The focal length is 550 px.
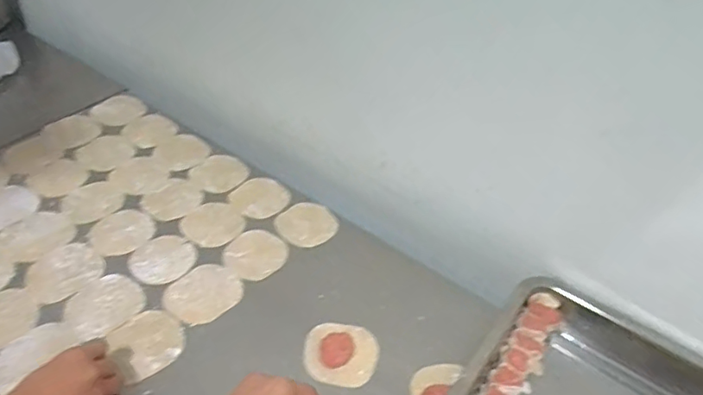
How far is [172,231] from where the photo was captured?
0.724m

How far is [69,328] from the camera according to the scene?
620 mm

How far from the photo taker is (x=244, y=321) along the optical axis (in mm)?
639

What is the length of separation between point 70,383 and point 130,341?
0.128 metres

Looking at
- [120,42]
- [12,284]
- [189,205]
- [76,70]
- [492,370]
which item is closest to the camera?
[492,370]

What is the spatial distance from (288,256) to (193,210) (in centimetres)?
15.4

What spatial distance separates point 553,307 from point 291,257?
32.3 cm

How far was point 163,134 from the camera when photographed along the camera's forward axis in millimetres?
849

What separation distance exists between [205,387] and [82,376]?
132 millimetres

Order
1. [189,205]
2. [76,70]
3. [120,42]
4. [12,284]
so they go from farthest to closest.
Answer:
[120,42]
[76,70]
[189,205]
[12,284]

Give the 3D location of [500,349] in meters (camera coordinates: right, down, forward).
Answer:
(0.162, 0.166, 0.604)

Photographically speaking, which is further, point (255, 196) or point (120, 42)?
point (120, 42)

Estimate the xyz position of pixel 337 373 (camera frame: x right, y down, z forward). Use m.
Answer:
(-0.015, 0.190, 0.600)

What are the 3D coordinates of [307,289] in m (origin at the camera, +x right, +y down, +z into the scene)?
(-0.054, 0.112, 0.677)

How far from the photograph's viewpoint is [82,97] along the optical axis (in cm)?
95.0

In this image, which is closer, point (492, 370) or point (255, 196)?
point (492, 370)

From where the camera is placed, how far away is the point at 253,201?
776 millimetres

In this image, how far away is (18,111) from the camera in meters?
0.934

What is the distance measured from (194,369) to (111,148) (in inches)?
15.70

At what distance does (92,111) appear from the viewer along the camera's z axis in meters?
0.897

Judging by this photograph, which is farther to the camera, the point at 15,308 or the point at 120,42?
the point at 120,42

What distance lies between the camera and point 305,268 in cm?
69.8

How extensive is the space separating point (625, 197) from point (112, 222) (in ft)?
2.151
